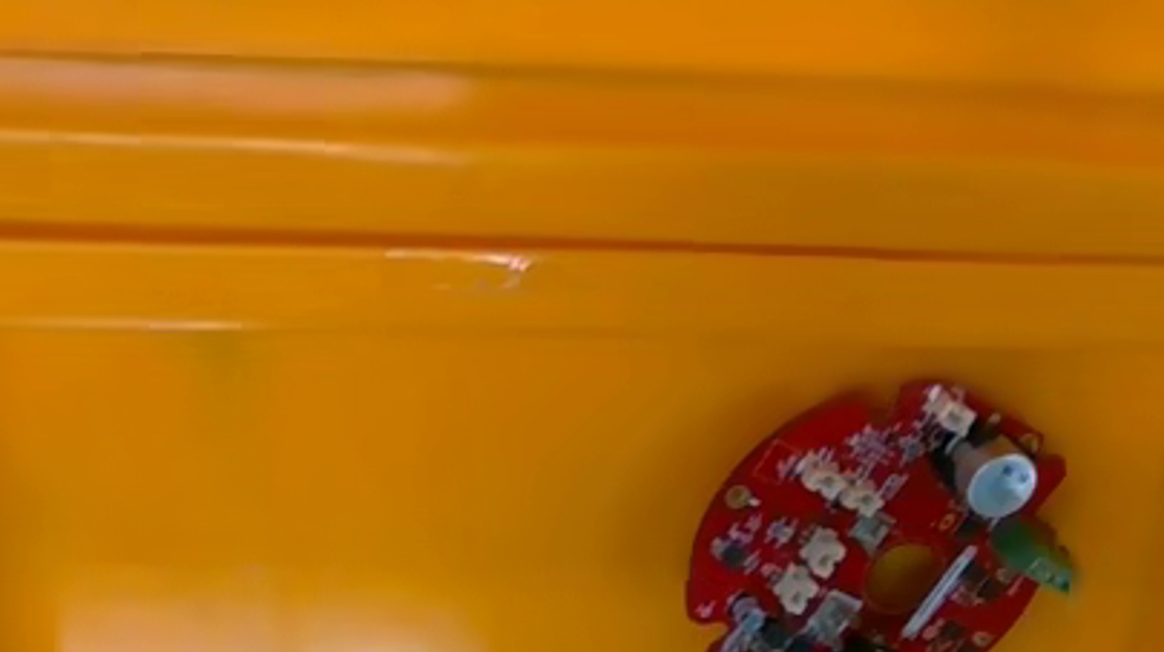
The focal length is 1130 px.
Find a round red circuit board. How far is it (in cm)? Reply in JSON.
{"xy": [797, 552], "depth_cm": 26.1}
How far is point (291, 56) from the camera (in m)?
0.23
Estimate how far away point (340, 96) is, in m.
0.23
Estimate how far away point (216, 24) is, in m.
0.23
